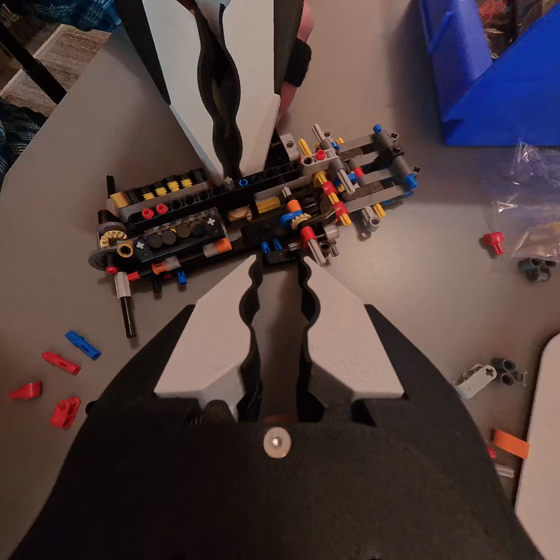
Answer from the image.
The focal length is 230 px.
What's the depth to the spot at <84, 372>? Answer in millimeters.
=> 144
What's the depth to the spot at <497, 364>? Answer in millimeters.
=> 136
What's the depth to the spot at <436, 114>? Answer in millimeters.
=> 188
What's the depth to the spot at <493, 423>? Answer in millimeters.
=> 132
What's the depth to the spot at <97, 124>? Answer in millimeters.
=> 193
